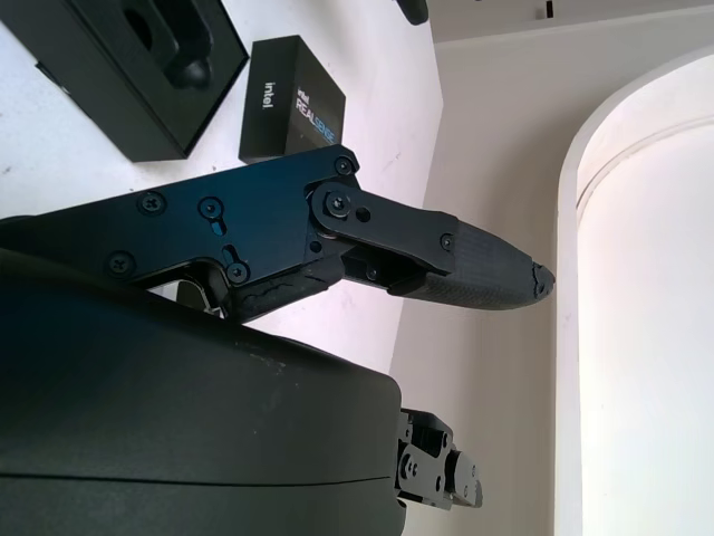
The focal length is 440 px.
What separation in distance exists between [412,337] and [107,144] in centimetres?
76.7

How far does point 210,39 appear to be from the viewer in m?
0.22

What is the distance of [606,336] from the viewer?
32.15 inches

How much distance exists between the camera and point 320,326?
18.61 inches

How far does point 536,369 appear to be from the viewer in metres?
0.81

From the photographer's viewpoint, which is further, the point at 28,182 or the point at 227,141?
the point at 227,141

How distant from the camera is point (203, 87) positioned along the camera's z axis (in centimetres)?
22.4

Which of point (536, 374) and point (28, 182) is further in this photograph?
point (536, 374)

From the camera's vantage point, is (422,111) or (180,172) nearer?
(180,172)

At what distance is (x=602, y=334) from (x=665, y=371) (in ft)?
0.37

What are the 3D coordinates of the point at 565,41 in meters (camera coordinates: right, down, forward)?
(0.642, -0.732, 1.403)

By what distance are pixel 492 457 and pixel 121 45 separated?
0.78 m

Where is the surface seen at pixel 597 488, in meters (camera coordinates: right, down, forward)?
(0.368, 0.350, 0.691)

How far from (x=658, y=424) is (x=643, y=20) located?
1.26 m

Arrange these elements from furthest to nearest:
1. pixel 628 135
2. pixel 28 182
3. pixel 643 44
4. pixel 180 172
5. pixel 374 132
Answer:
pixel 643 44 > pixel 628 135 > pixel 374 132 > pixel 180 172 > pixel 28 182

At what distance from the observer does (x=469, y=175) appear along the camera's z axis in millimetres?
1183

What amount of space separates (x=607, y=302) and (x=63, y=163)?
90.2cm

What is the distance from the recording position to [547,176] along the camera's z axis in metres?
1.10

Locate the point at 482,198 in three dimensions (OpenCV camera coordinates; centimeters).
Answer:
(29.7, -18.0, 112.0)

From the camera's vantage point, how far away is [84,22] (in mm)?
165

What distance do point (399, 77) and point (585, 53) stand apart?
977mm

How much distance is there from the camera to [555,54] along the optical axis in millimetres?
1384

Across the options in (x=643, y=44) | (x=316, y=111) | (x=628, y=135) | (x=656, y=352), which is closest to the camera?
(x=316, y=111)
